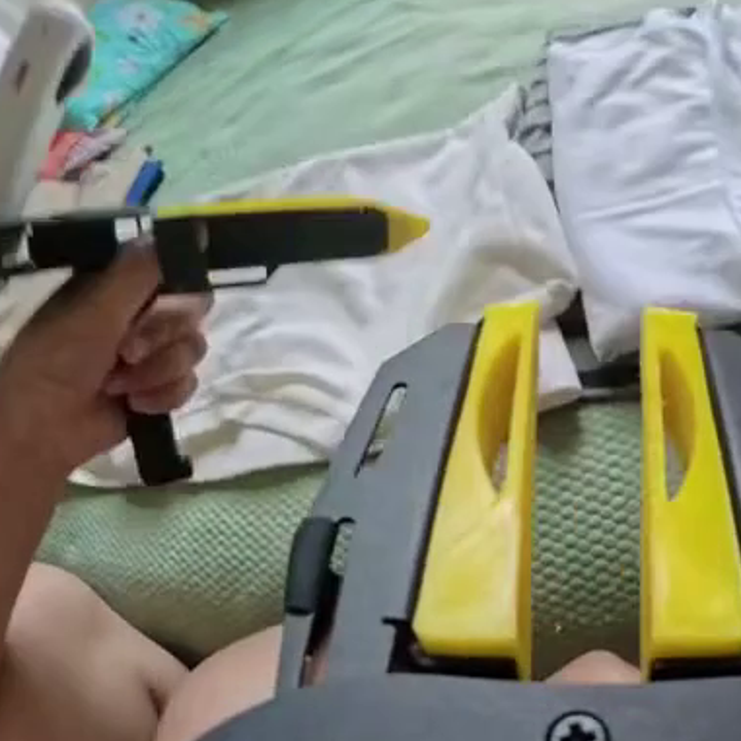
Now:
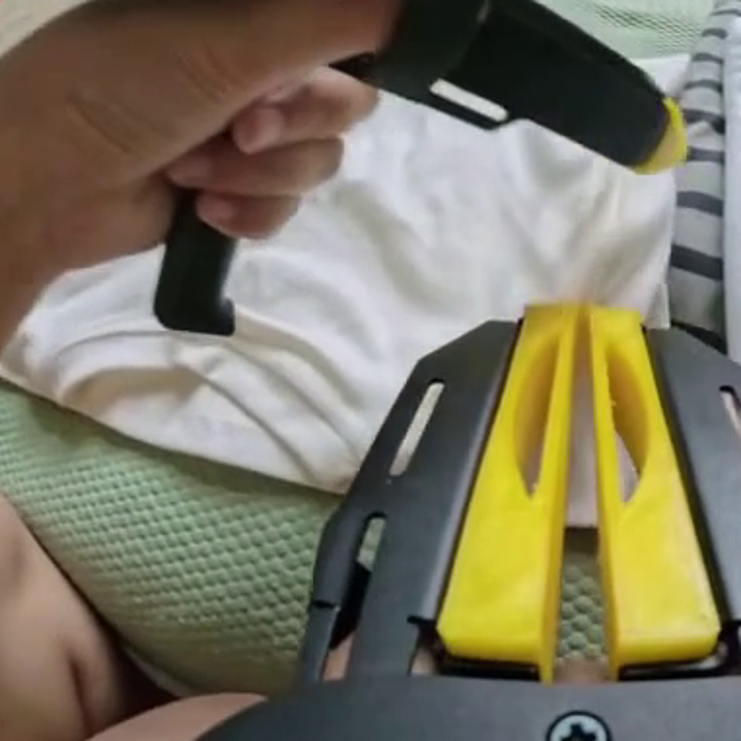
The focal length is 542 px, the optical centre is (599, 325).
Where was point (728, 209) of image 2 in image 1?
[556, 182]
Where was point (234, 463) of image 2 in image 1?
[281, 464]
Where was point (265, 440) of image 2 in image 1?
[293, 444]
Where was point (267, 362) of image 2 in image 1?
[281, 396]
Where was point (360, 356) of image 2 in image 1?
[344, 371]
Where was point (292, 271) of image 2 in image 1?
[285, 335]
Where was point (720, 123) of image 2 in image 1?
[548, 127]
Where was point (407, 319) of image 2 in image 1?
[370, 339]
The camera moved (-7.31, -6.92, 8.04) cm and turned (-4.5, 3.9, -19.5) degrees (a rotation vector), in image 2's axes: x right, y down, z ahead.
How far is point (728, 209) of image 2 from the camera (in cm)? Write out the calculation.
Match in image 1: (556, 182)
Lens distortion: small
Without the rotation = (556, 182) rotated by (4.5, -3.9, 19.5) degrees = (577, 123)
Shift in x = 577 − 728 = -151 px
Pixels from centre = 577 − 599 = -22 px
Depth = (focal length × move right − pixels from centre × move ahead) / shift = (542 × (-7.31) − (-22) × 8.04) / (-151) = (-3962.02 − (-176.88)) / (-151) = -3785.14 / (-151) = 25.1 cm
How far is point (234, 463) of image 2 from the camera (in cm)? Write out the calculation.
Match in image 1: (281, 464)
Lens distortion: too large to triangulate
Estimated depth ≈ 19.8 cm
